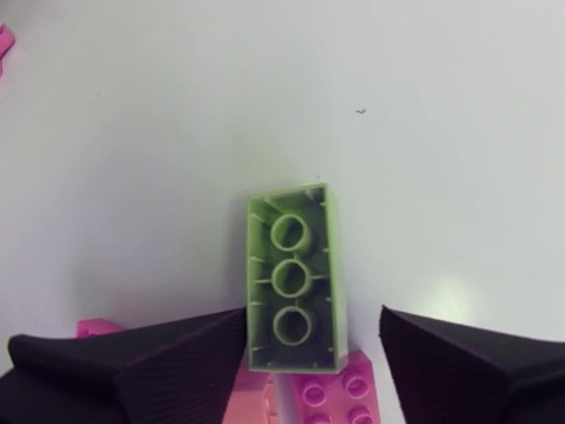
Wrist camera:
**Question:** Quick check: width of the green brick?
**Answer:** 3.3 cm wide.

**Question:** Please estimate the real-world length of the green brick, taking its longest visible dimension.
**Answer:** 6.5 cm, roughly.

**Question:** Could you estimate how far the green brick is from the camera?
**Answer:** About 11.0 cm from the camera.

